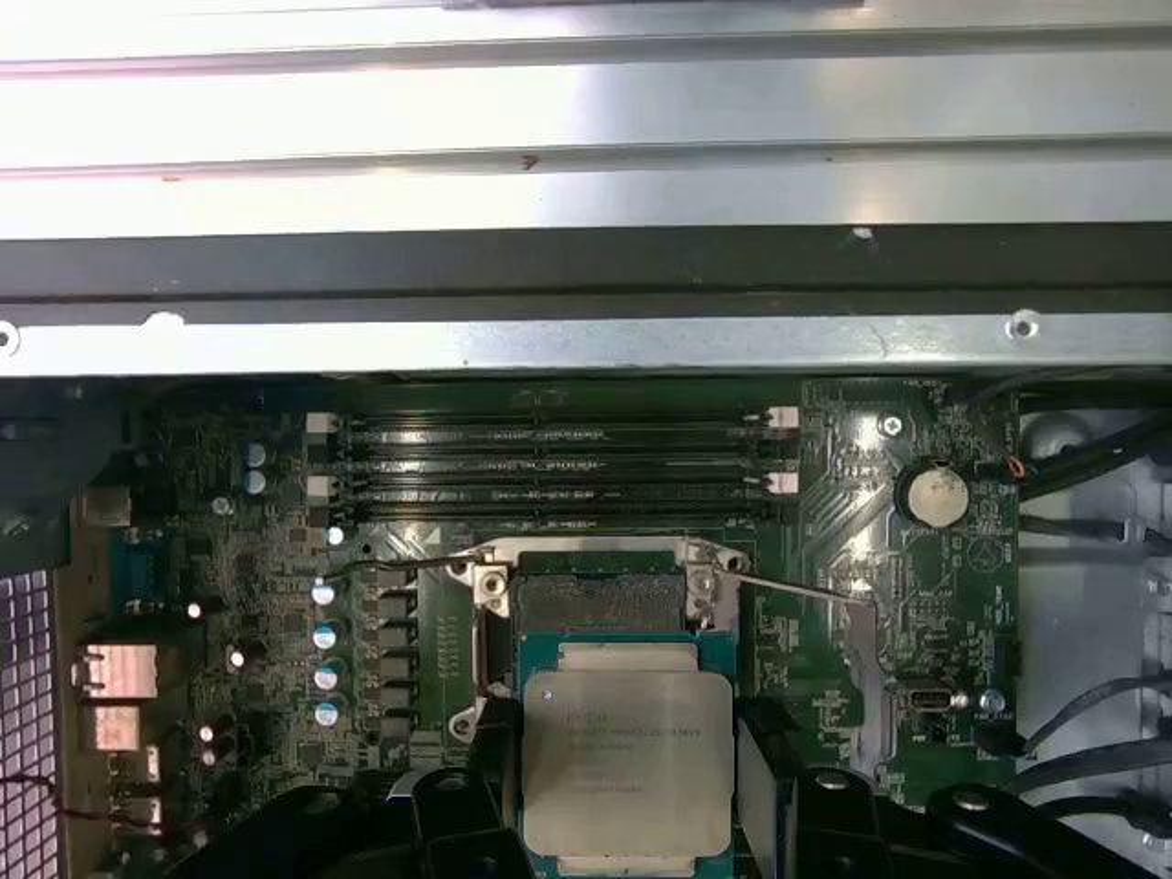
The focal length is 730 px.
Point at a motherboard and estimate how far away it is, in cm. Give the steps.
Location: (303, 544)
Opposite edges: (96, 630), (1015, 609)
Size in pixels = sqrt((1015 - 96)^2 + (630 - 609)^2) = 919 px
Physical size: about 30.7 cm
Distance = focal length * physical size / size in pixels = 730 * 30.7 / 919 = 24.4 cm
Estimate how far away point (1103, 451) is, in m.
0.25
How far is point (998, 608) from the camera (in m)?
0.25
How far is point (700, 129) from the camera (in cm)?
26.7
